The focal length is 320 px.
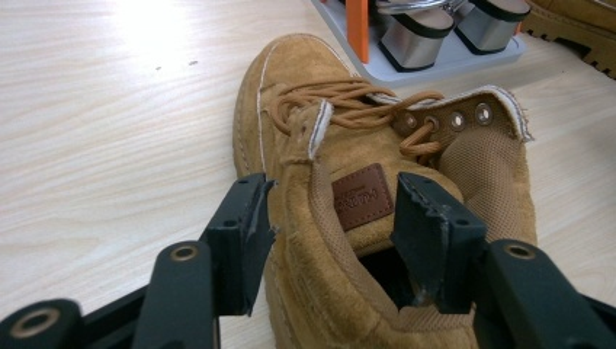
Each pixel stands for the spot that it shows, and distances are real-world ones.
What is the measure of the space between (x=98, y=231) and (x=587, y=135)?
1.624 ft

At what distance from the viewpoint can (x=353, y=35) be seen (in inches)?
13.20

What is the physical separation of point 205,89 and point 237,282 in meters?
0.262

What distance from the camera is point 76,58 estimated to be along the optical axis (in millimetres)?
290

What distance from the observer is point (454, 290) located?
0.074 m

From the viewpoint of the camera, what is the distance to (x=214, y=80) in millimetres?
306

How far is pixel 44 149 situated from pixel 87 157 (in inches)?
1.30

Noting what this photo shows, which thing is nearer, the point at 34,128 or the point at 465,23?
the point at 34,128

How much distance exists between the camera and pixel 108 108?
10.64 inches

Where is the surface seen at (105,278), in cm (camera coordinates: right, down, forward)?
(-13.4, 6.9, 20.7)

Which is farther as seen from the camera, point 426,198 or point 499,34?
point 499,34

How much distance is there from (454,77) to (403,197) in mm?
330

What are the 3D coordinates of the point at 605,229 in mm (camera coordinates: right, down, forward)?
(282, 52, 297)

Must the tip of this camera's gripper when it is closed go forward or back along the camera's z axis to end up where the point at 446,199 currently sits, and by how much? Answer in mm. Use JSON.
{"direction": "back", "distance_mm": 30}

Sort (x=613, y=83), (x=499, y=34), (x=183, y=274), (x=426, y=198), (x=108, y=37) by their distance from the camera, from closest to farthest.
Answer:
(x=183, y=274)
(x=426, y=198)
(x=108, y=37)
(x=499, y=34)
(x=613, y=83)

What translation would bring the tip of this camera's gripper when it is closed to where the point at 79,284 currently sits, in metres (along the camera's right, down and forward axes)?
(-0.157, 0.064, 0.089)

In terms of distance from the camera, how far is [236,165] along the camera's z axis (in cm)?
24.9

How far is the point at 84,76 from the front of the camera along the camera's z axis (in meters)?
0.282

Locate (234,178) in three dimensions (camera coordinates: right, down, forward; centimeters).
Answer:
(-6.0, 0.3, 25.8)

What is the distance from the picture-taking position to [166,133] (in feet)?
0.879

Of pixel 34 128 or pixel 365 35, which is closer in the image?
pixel 34 128

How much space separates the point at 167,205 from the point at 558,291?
0.236 metres

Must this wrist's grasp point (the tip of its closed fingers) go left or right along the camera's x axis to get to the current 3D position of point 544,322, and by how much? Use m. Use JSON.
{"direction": "right", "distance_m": 0.027}

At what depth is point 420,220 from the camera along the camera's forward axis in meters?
0.083

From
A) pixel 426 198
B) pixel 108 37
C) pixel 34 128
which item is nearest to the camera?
pixel 426 198

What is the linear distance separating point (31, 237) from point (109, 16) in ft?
0.779

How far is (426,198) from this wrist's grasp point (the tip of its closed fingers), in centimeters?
3.6
